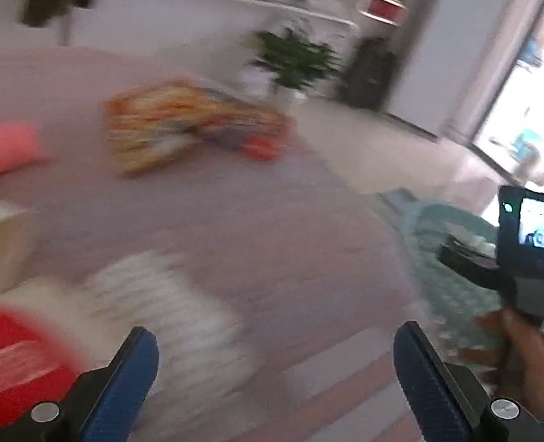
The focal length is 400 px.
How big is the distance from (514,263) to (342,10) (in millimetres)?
2251

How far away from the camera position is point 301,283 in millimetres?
215

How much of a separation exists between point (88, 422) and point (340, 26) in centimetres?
248.8

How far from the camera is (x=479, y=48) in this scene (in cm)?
222.7

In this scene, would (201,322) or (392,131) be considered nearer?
(201,322)

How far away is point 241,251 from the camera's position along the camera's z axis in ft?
0.723

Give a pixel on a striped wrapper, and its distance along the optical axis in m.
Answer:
[174,319], 0.157 m

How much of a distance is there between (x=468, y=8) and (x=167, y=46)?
6.190 feet

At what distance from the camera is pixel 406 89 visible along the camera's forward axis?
2.530m

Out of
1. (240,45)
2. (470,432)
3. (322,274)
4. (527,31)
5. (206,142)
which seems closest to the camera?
(470,432)

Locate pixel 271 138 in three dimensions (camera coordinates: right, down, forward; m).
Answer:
(0.000, -0.062, 0.293)

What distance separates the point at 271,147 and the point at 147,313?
0.574 ft

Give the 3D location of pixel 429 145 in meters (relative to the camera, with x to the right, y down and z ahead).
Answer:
(1.092, -0.529, 2.575)

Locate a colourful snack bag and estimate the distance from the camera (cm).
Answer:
[181,126], 26.6 cm

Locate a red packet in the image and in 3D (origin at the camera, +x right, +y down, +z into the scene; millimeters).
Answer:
(10,371), at (-84, 47, 100)

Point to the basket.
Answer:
(426,242)

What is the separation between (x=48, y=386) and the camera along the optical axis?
0.340 feet

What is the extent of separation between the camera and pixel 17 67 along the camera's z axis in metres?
0.302

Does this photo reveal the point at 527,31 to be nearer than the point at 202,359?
No

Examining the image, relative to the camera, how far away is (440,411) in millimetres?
78

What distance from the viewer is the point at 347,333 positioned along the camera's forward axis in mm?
198
